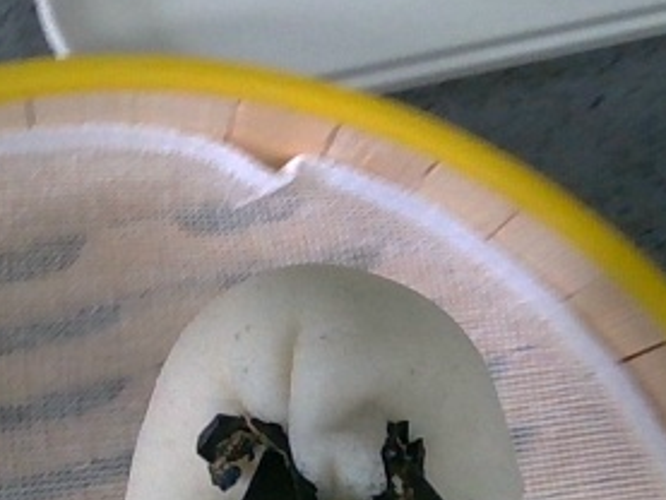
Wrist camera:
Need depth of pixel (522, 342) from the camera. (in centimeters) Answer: Close to 17.8 cm.
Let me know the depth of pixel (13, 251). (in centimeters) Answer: 16.5 cm.
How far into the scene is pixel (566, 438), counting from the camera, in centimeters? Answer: Around 17.8 cm.
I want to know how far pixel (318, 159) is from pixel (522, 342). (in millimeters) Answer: Straight line: 50 mm.
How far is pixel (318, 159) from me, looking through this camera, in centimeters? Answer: It's 16.9 cm away.
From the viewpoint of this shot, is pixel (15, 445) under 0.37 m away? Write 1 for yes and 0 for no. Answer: 1
